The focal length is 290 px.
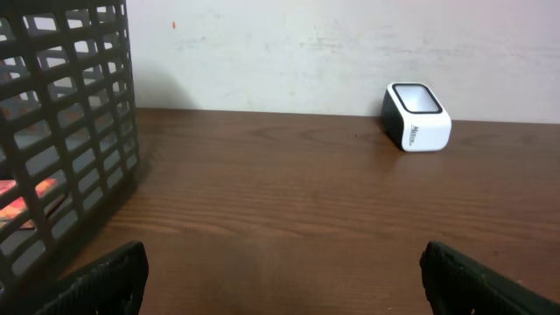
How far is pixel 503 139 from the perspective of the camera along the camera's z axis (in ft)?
1.778

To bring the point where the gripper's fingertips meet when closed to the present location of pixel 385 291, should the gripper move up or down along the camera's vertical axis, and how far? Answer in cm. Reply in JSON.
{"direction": "down", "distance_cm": 9.2}

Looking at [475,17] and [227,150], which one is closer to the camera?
[227,150]

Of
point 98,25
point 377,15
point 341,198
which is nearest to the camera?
point 98,25

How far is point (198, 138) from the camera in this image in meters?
0.498

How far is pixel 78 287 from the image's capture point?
67 millimetres

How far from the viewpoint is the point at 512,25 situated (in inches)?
20.89

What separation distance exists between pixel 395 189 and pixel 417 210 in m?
0.043

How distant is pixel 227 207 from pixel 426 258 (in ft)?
0.937

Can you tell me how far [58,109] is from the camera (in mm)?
225

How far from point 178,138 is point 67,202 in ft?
0.804

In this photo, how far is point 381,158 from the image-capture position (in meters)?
0.464

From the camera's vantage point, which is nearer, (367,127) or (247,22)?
(247,22)

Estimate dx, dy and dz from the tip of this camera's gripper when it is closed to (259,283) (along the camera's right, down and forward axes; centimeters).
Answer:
(-2.0, 8.4, 17.2)

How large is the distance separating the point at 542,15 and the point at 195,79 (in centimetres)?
66.9

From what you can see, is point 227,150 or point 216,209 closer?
point 216,209

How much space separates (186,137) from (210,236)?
237 millimetres

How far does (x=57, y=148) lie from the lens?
23.1cm

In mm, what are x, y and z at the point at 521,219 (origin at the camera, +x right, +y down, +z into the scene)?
(300, 77, 353)

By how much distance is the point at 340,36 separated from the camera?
537 mm

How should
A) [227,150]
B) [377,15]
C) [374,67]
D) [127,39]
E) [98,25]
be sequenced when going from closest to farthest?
[98,25]
[127,39]
[227,150]
[377,15]
[374,67]

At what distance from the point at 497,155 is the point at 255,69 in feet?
1.530

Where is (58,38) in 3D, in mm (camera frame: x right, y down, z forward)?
(-171, -91, 214)

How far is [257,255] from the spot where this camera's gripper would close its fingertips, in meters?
0.210

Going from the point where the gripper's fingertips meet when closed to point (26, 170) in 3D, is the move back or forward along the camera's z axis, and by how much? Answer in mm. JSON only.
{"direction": "forward", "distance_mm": 110}

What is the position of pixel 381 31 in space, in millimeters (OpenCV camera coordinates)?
(188, -240, 533)

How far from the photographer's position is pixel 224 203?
359 millimetres
